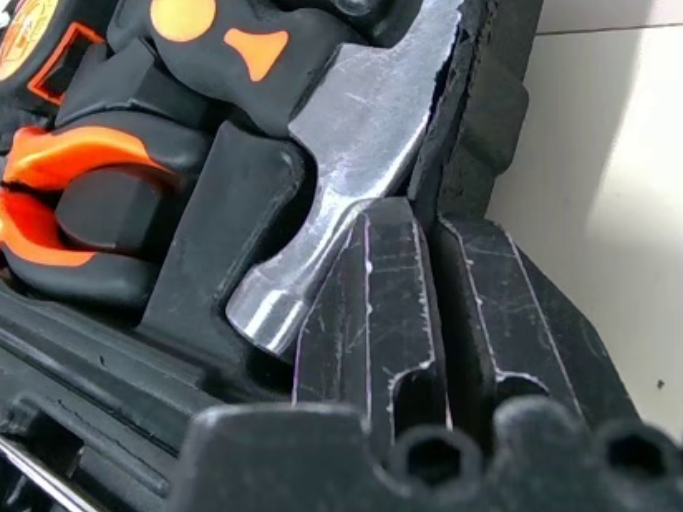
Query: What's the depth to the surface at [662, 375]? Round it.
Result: The camera is 10 cm from the surface at [662, 375].
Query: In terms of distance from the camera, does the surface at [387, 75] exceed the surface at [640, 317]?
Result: Yes
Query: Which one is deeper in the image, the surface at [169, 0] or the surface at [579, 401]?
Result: The surface at [169, 0], it's more distant.
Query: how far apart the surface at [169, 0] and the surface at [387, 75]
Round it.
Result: Looks like 9 cm.
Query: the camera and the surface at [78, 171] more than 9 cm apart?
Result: Yes
